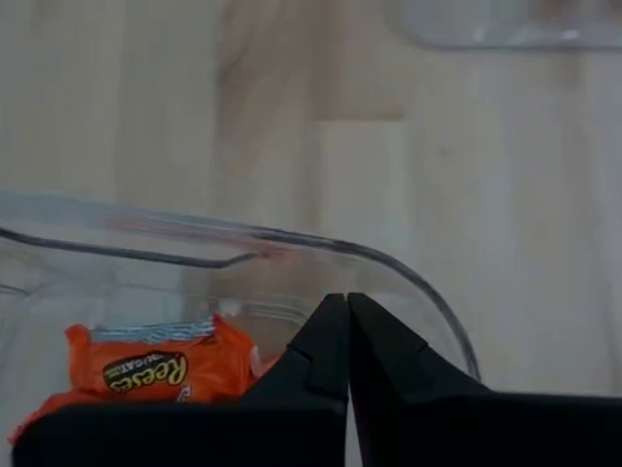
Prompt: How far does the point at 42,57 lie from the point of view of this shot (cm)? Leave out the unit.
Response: 19.8

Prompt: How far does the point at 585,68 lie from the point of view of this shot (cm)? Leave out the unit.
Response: 22.1

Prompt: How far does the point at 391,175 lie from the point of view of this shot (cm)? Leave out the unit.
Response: 20.1

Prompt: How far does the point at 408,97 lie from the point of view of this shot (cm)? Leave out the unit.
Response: 20.9

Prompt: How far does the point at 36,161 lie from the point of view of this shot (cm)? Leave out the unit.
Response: 18.8

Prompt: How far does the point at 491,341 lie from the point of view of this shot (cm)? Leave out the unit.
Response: 19.0

